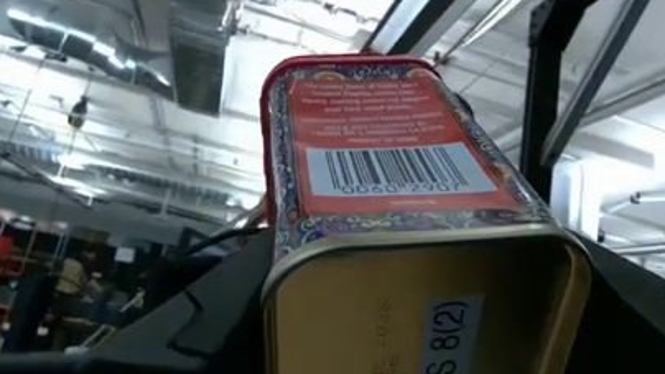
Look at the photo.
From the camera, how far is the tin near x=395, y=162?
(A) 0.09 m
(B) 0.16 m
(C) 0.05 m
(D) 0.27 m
(A)

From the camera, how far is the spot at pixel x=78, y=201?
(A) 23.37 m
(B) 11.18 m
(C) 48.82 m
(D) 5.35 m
(D)

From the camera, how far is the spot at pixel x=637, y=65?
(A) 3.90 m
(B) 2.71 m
(B)

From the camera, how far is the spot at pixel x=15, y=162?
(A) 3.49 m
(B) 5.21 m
(B)

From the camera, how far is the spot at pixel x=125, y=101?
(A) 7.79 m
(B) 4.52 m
(B)

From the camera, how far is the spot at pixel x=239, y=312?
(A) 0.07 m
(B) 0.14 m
(A)

